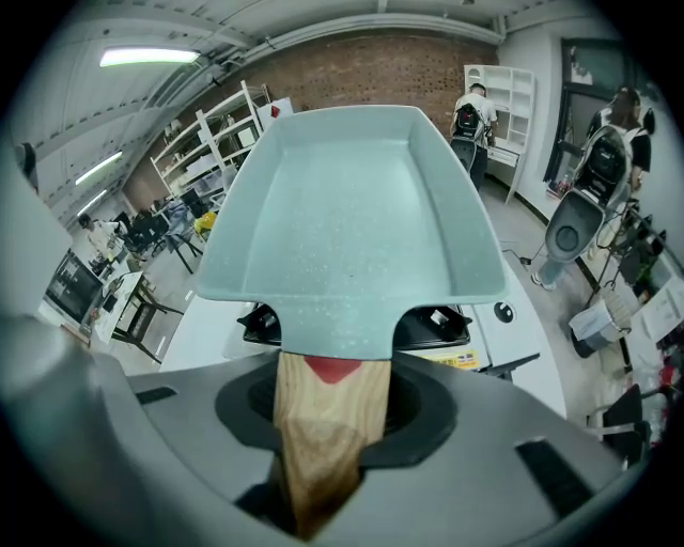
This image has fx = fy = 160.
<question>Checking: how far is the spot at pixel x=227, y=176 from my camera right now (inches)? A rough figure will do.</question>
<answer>84 inches, roughly.</answer>
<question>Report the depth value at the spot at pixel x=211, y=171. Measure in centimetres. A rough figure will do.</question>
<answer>Close to 240 centimetres.</answer>
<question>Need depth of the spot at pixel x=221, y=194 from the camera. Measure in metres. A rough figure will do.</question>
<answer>Depth: 2.29 metres.</answer>
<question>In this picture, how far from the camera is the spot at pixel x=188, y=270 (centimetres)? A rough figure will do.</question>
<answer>I'd say 179 centimetres.</answer>
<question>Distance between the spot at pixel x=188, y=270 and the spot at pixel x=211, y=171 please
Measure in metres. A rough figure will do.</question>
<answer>roughly 2.08 metres</answer>
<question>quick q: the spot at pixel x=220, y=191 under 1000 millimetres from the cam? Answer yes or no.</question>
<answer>No.</answer>
